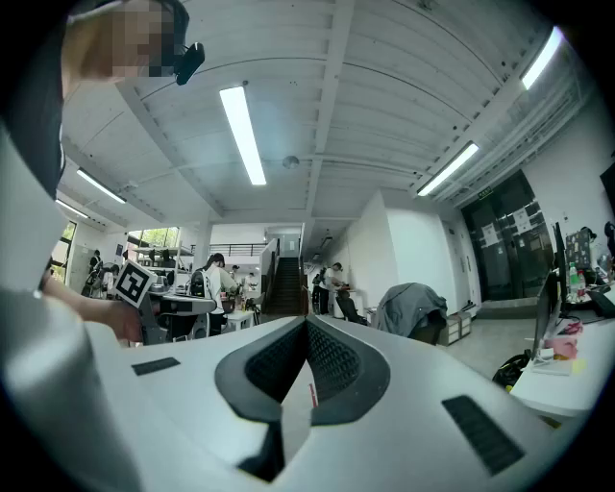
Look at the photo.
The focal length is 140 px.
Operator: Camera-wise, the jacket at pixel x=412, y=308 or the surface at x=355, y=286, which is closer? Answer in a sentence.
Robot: For the jacket at pixel x=412, y=308 versus the surface at x=355, y=286, closer to the camera is the jacket at pixel x=412, y=308.
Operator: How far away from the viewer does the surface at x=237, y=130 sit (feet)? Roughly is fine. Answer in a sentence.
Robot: The surface at x=237, y=130 is at a depth of 3 feet.
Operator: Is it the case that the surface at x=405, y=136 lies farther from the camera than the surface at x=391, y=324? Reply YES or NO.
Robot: YES
